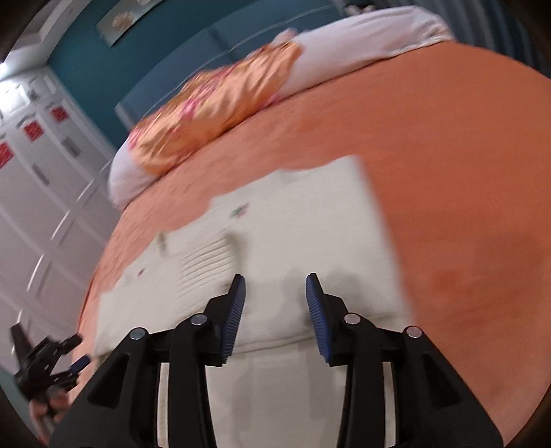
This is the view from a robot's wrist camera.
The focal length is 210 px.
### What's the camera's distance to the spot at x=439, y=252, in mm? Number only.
115

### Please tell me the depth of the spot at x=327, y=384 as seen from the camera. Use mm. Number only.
101

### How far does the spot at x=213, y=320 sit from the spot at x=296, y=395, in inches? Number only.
3.3

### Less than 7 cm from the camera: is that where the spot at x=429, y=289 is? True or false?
False

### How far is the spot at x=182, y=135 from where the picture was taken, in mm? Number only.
633

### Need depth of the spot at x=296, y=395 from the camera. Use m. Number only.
0.104

